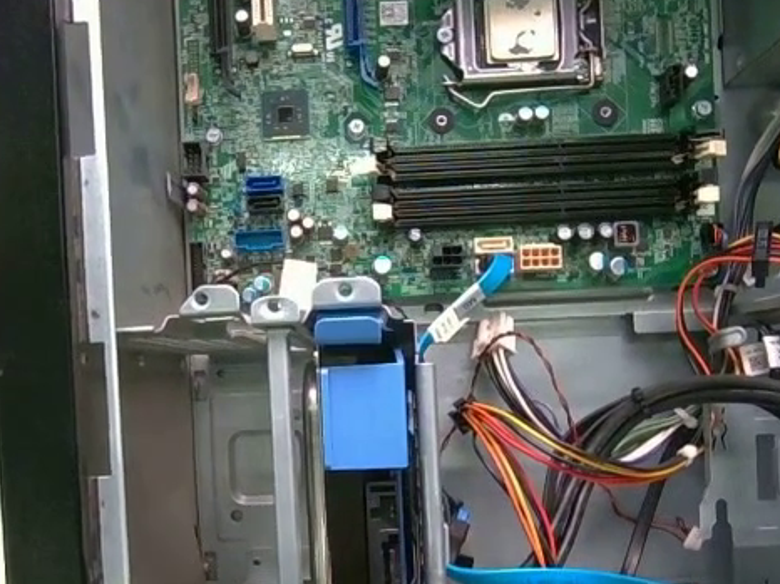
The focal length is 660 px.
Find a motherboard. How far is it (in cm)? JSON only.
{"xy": [399, 129], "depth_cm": 30.7}
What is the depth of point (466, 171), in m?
0.301
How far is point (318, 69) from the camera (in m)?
0.308
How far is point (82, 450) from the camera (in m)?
0.156
